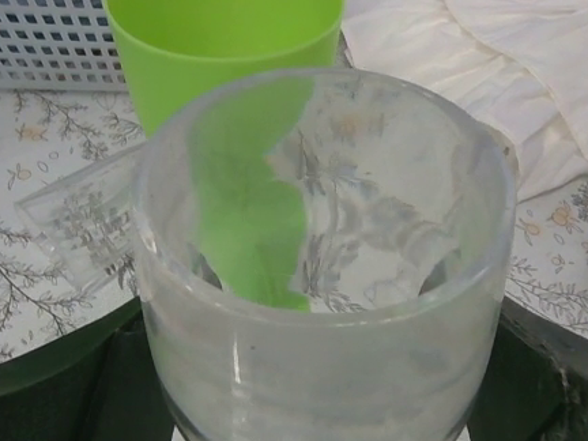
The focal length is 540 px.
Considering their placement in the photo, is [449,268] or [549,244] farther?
[549,244]

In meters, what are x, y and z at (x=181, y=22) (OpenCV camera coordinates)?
(-0.046, -0.081, 0.219)

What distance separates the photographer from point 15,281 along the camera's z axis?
0.983 ft

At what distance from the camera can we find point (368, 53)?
1.399 feet

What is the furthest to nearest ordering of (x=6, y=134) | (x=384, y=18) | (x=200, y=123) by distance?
(x=384, y=18) → (x=6, y=134) → (x=200, y=123)

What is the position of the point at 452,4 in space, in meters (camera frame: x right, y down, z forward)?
(0.133, -0.182, 0.438)

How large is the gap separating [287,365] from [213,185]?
53 mm

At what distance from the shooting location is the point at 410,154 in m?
0.12

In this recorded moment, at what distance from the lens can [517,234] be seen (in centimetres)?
33.9

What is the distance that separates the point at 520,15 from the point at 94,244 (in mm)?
375

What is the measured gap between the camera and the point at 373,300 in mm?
144

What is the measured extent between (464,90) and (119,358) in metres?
0.33

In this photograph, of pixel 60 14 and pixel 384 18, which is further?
pixel 384 18

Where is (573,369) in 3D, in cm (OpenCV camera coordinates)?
(4.3, 2.3, 7.8)

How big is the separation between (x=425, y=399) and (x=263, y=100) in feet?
0.22

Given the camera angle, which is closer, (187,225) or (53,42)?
(187,225)

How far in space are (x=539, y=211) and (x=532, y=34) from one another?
5.73 inches

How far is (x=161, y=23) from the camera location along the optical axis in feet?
0.70

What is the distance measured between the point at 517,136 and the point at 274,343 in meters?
0.28

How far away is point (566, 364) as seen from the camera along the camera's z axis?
0.08 m

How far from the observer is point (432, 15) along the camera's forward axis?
438 mm

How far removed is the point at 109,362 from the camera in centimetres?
9.3

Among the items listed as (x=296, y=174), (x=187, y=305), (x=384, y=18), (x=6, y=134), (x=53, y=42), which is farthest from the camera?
(x=384, y=18)
